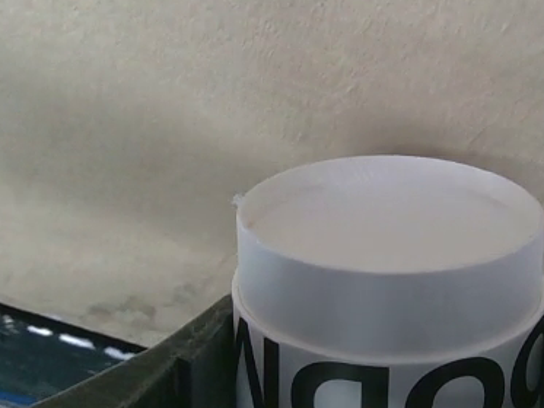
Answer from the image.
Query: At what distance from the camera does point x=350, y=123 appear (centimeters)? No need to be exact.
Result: The distance from the camera to point x=350, y=123 is 17 cm.
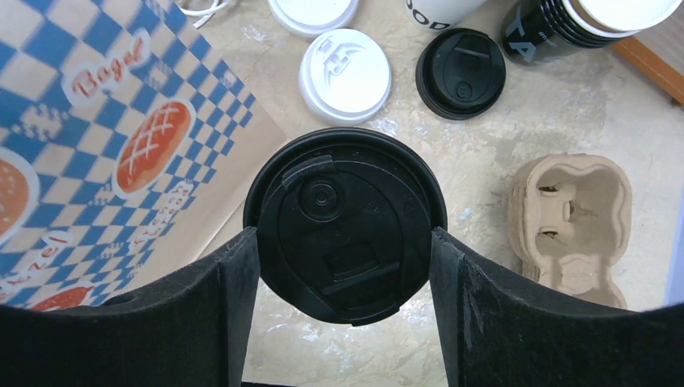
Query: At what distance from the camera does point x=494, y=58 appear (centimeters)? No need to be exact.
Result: The distance from the camera to point x=494, y=58 is 34 cm.
